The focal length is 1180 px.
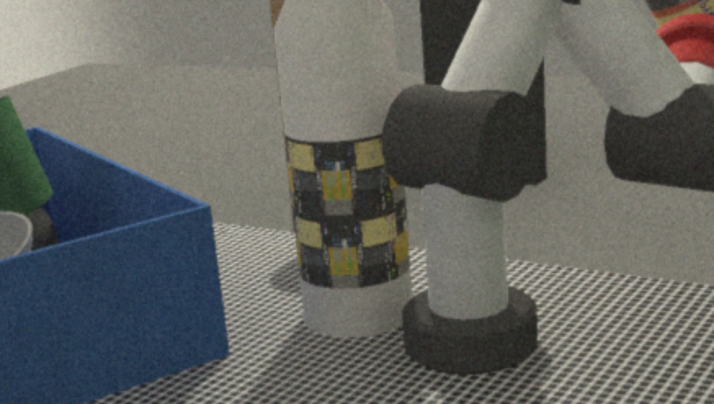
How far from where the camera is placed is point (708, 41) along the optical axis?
0.937 metres

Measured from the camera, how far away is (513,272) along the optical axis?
1.005 meters

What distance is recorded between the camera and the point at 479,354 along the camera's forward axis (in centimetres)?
81.6

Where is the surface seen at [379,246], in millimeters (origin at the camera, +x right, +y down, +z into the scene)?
(17, 33, 886)

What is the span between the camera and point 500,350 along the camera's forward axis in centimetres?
81.9

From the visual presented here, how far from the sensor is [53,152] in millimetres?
1121

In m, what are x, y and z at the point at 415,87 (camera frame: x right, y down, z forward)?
(0.040, -0.079, 0.830)

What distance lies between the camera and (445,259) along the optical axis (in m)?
0.822

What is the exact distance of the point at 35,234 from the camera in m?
1.005

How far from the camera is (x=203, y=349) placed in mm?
872

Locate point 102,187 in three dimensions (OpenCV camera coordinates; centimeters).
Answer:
(-22.5, -1.3, 102.6)

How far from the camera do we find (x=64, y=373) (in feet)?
2.665
